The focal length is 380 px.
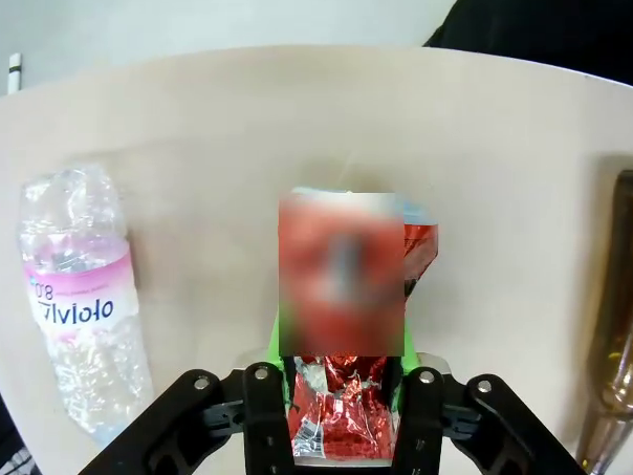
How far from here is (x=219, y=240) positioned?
0.566 feet

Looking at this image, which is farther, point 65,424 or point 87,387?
point 65,424

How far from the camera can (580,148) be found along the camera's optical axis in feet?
0.472

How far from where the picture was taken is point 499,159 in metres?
0.151

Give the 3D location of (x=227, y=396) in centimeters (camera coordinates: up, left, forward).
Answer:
(-4.6, 2.5, 10.1)

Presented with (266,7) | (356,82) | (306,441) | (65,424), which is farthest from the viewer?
(266,7)

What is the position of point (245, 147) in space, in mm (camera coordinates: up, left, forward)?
(39, 31, 161)

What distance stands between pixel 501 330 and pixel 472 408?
0.089 m

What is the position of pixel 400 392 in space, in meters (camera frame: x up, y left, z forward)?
(-0.048, -0.026, 0.109)

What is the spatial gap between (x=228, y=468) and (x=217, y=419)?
15.3cm

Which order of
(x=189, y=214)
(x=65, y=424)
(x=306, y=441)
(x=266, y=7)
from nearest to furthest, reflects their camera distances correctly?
(x=306, y=441) < (x=189, y=214) < (x=65, y=424) < (x=266, y=7)

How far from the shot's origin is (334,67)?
0.488 feet

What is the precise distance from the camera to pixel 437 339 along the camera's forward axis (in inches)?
6.85

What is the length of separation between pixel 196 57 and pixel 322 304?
0.402 ft

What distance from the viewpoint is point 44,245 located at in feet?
0.410

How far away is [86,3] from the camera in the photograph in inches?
30.44

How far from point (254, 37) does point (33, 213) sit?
78.2cm

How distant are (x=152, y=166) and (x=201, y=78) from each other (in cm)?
4.8

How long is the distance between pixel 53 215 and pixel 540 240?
0.211m

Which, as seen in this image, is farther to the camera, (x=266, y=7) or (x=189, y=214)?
(x=266, y=7)

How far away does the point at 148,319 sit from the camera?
189 millimetres

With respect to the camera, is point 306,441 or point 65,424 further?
point 65,424

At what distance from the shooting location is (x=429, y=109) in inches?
5.86
